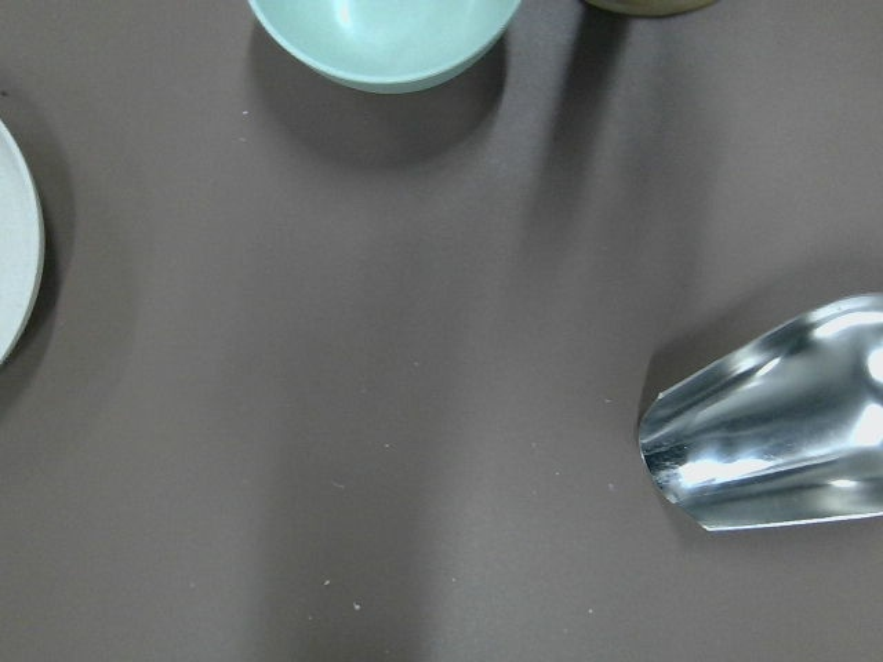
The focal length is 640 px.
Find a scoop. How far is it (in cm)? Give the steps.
Position in the image: (765, 440)
Opposite edges: (758, 339), (773, 526)
Size in pixels = sqrt((773 - 758)^2 + (526 - 339)^2) = 188 px
Actual size ≈ 9.0 cm
Distance from the camera = focal length * actual size / size in pixels = 640 * 9.0 / 188 = 30.6 cm
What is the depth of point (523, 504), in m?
0.32
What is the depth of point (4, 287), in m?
0.33
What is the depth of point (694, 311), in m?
0.32
